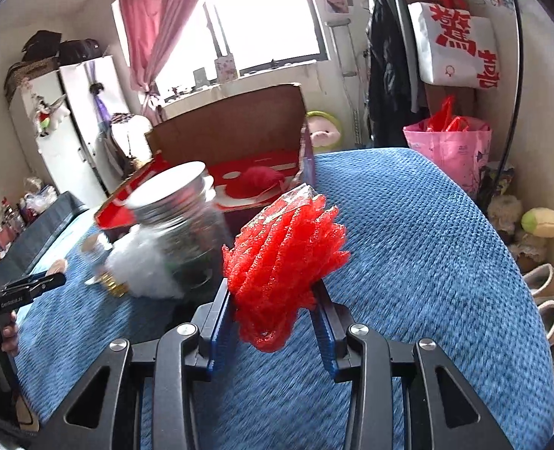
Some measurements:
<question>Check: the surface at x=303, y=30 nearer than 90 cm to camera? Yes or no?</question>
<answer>no</answer>
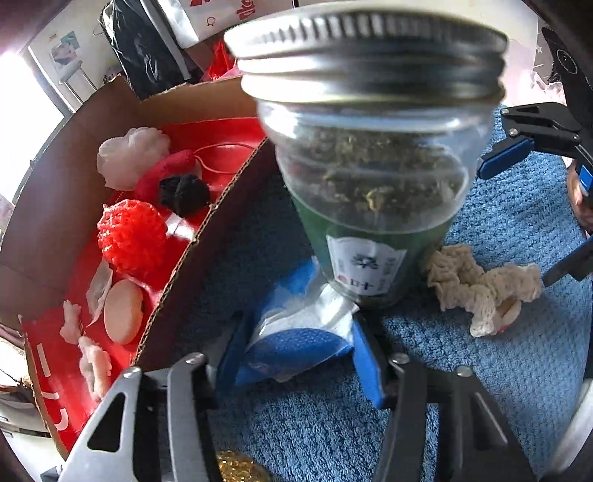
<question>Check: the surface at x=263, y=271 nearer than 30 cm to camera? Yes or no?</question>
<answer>yes</answer>
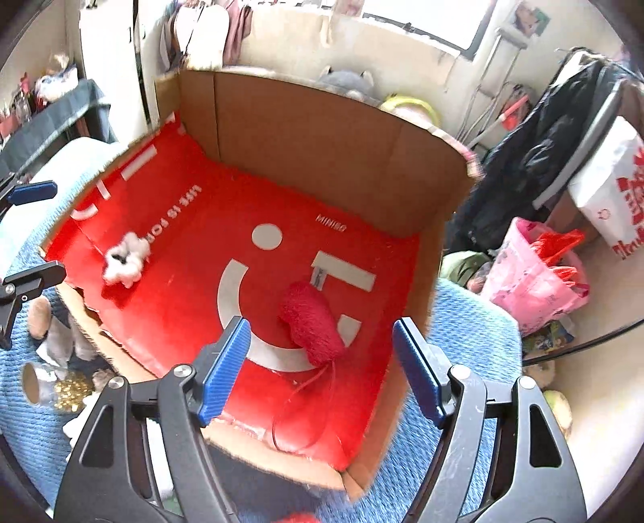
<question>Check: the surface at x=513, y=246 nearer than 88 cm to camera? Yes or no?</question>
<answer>yes</answer>
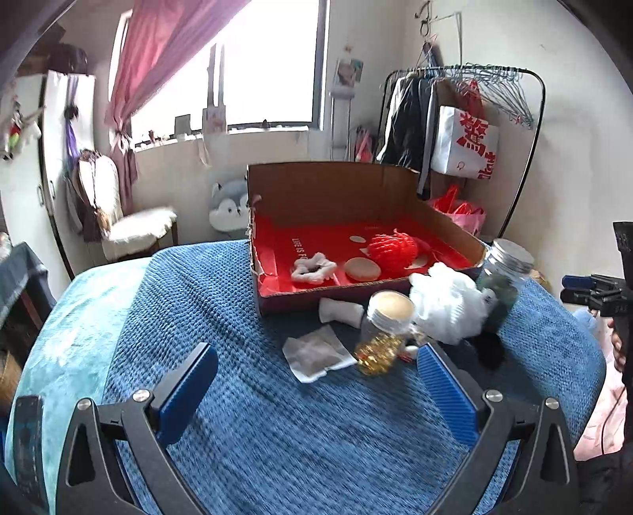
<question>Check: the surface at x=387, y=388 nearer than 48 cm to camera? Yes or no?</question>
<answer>yes</answer>
